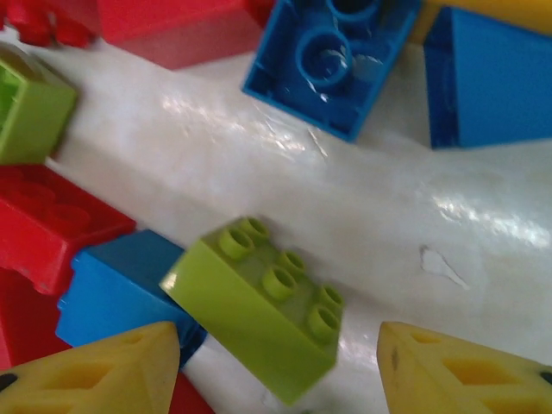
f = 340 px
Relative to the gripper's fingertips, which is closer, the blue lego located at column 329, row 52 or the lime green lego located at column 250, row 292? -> the lime green lego
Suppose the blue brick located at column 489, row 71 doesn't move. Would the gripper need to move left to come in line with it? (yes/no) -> no
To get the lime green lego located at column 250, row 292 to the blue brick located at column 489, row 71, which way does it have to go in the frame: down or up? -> up
